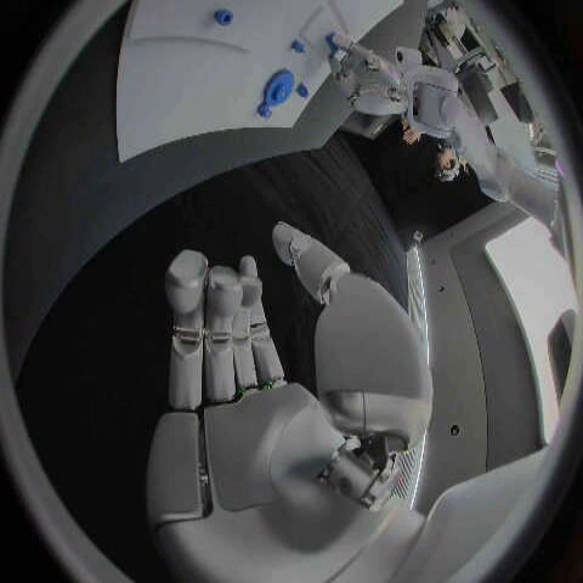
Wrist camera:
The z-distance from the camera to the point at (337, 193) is 137 cm.
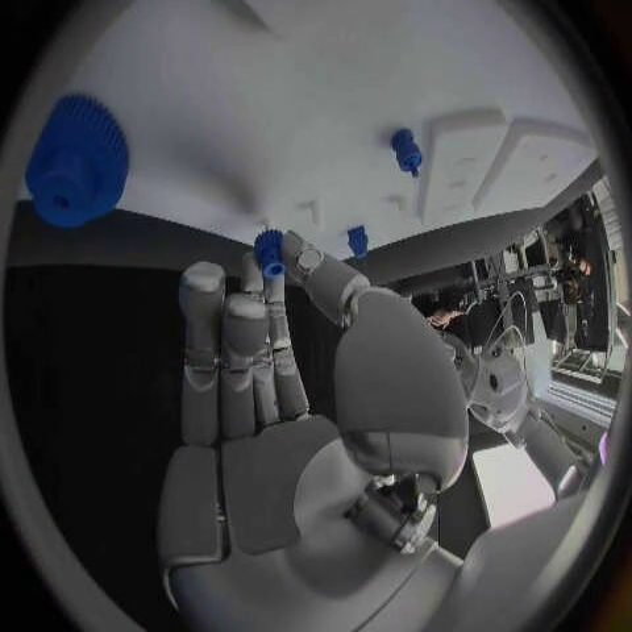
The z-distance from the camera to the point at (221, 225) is 13 cm.
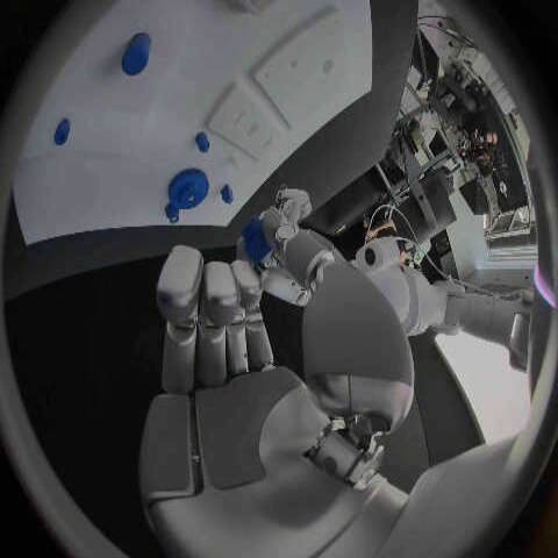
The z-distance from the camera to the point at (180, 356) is 7 cm.
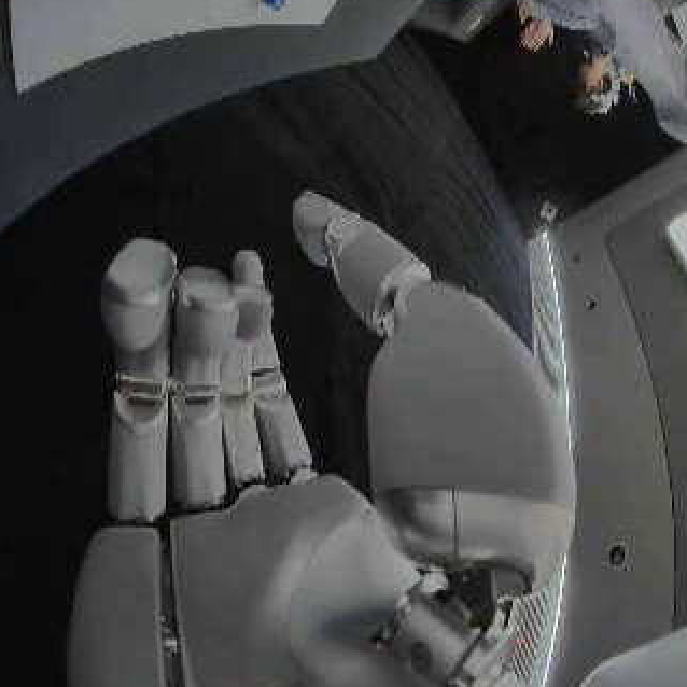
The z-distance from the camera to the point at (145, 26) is 13 cm.
